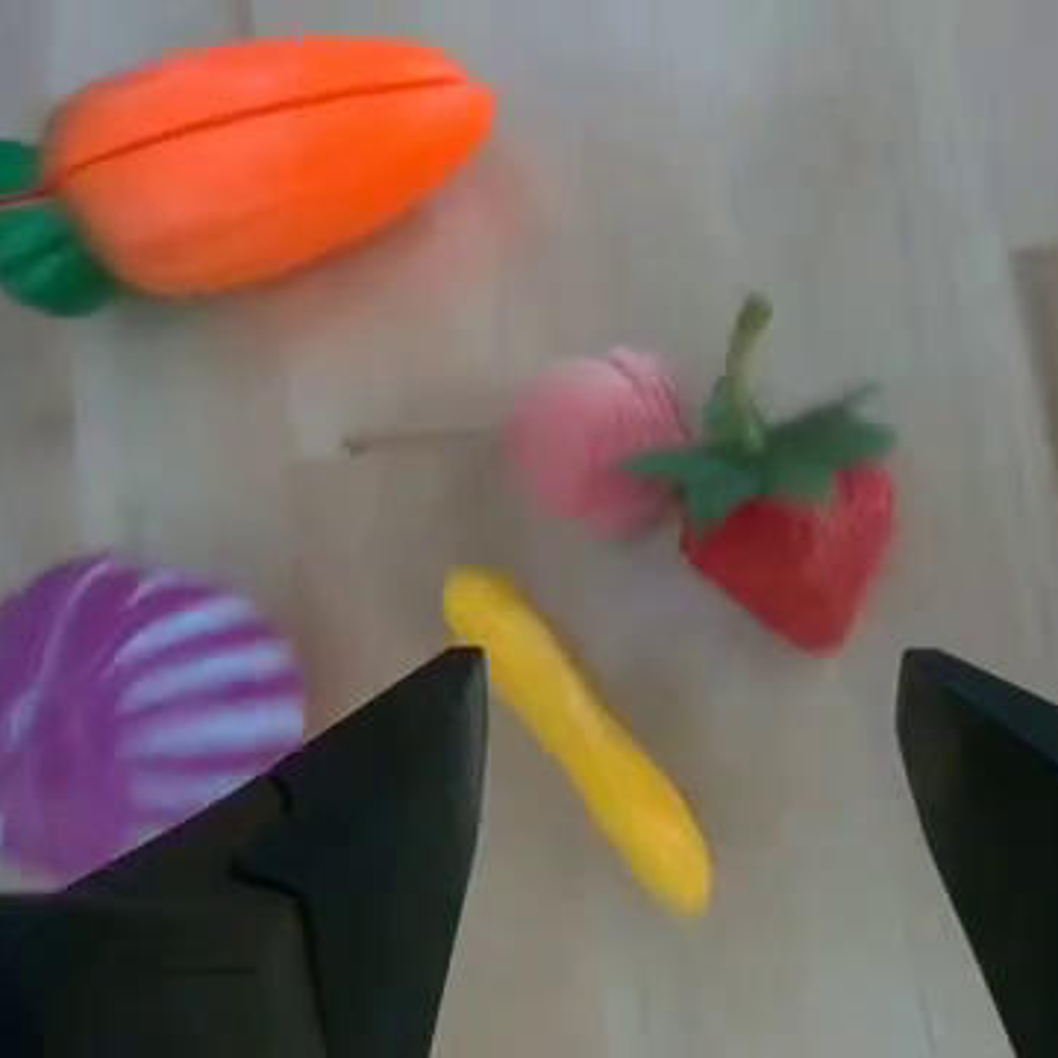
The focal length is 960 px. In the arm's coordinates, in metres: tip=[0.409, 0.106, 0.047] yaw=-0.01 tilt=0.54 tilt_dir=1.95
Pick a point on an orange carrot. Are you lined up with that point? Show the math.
Orange carrot: at (236, 163)
Where the gripper would land: (761, 686)
Error right in the picture ≈ -0.080 m
Error up in the picture ≈ 0.083 m
Picture right, in the arm's axes = (cos(yaw), sin(yaw)) = (cos(-0.01), sin(-0.01)) = (1.000, -0.010)
Picture up, in the arm's axes = (-sin(yaw), cos(yaw)) = (0.010, 1.000)
Move = error right × picture right + error up × picture up = -0.080 × (1.000, -0.010) + 0.083 × (0.010, 1.000) = (-0.079, 0.084) m
Target = tip + move = (0.409, 0.106) + (-0.079, 0.084) = (0.330, 0.190) m
Length of the move = √((-0.079)² + 0.084²) = 0.115 m
Lined up (within 0.02 m)? 0.115 ≥ 0.02, so no
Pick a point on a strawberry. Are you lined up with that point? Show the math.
Strawberry: at (794, 530)
Where the gripper would land: (761, 686)
Error right in the picture ≈ 0.008 m
Error up in the picture ≈ 0.022 m
Picture right, in the arm's axes = (cos(yaw), sin(yaw)) = (cos(-0.01), sin(-0.01)) = (1.000, -0.010)
Picture up, in the arm's axes = (-sin(yaw), cos(yaw)) = (0.010, 1.000)
Move = error right × picture right + error up × picture up = 0.008 × (1.000, -0.010) + 0.022 × (0.010, 1.000) = (0.008, 0.022) m
Target = tip + move = (0.409, 0.106) + (0.008, 0.022) = (0.417, 0.128) m
Length of the move = √(0.008² + 0.022²) = 0.023 m
Lined up (within 0.02 m)? 0.023 ≥ 0.02, so no
